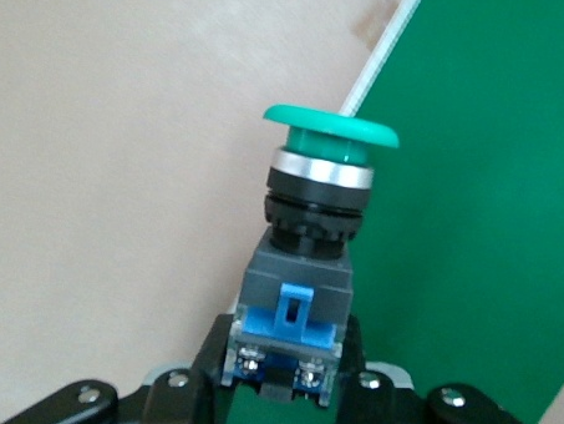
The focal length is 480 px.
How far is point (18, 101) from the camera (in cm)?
25.9
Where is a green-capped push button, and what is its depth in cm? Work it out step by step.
Pixel: (326, 136)
Edges: (325, 158), (335, 113)
Size in the image = sqrt((335 - 325)^2 + (158 - 113)^2) = 46 px
True size: about 1.2 cm
Depth = focal length * true size / size in the image = 480 * 1.2 / 46 = 12.5 cm
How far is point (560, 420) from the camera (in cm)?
29.9
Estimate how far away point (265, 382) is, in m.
0.124
